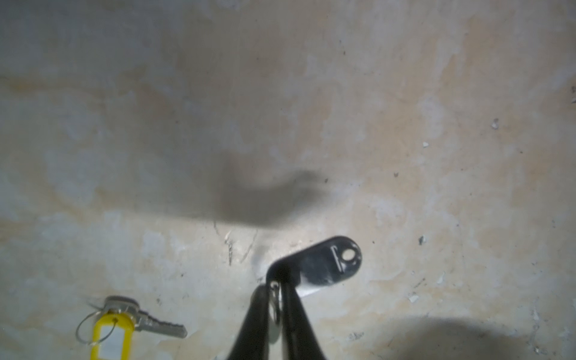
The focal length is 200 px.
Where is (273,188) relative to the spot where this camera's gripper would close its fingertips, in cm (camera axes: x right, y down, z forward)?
(-0.5, -4.6, 2.2)

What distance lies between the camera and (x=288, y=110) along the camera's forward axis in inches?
4.26

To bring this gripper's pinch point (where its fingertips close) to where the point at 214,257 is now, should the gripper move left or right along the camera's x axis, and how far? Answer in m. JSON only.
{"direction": "left", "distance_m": 0.041}

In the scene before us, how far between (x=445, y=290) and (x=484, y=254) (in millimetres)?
37

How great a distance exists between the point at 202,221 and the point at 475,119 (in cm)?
17.2

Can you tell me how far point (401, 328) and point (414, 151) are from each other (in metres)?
0.129

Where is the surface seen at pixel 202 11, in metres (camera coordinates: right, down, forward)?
(-0.037, -0.074, 0.094)

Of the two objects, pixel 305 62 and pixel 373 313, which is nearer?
pixel 305 62

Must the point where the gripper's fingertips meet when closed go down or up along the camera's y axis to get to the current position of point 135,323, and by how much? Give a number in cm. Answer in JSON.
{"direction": "down", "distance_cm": 3.5}

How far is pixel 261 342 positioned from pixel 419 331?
0.163 metres

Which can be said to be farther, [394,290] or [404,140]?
[394,290]

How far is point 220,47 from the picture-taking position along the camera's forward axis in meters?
0.098

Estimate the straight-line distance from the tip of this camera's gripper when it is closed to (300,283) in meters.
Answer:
0.041

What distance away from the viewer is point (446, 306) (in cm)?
15.5

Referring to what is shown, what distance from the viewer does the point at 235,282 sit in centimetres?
12.9

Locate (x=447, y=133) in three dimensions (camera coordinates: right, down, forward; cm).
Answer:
(10.0, -2.7, 12.1)

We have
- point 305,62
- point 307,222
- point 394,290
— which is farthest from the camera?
point 394,290

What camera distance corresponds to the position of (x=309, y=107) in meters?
0.109

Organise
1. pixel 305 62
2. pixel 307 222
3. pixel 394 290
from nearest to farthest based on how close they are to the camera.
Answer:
pixel 305 62
pixel 307 222
pixel 394 290

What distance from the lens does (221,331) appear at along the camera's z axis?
5.41 inches

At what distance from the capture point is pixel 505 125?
0.124 meters

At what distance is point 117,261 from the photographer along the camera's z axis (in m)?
0.118

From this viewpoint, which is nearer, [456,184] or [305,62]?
[305,62]

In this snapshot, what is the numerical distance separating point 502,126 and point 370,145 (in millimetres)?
86

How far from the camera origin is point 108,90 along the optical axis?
0.318 ft

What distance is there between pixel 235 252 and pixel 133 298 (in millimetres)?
69

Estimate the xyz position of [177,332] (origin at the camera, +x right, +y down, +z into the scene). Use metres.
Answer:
(-0.069, 0.095, 0.134)
